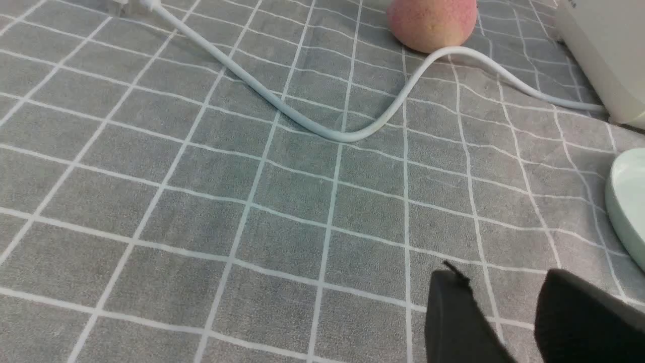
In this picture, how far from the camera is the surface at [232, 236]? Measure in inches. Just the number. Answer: 8.9
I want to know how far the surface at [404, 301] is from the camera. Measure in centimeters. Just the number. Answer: 23.8
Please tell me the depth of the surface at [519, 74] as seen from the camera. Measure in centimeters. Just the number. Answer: 43.6
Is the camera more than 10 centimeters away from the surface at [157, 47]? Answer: yes
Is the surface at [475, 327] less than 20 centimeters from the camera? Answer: yes
